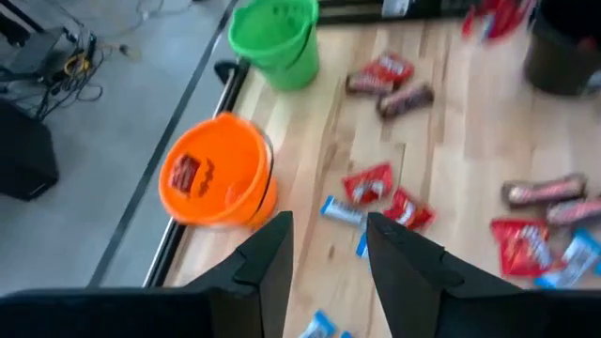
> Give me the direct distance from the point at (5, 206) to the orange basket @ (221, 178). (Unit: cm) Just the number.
244.5
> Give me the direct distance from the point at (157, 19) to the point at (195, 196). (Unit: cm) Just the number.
258.8
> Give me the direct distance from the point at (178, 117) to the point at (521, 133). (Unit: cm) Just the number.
187.3
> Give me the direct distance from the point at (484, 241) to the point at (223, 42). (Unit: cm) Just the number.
213.7
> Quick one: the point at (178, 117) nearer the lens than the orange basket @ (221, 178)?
Nope
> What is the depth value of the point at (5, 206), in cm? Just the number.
206.4
